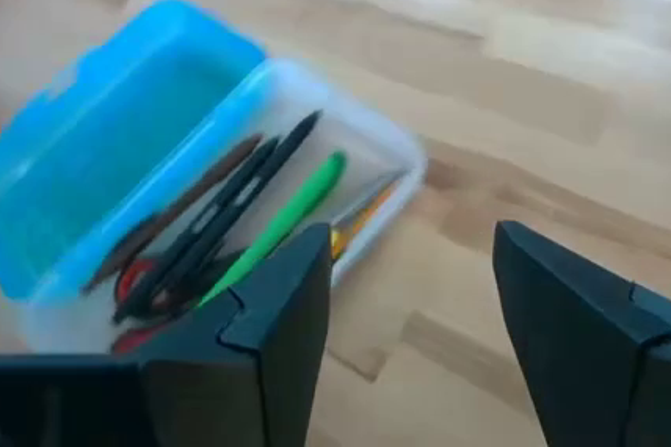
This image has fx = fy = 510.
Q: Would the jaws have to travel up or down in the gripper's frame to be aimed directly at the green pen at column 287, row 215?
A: down
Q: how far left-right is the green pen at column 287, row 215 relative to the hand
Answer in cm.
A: 6.3 to the left
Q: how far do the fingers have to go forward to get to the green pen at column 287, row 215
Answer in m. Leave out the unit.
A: 0.173
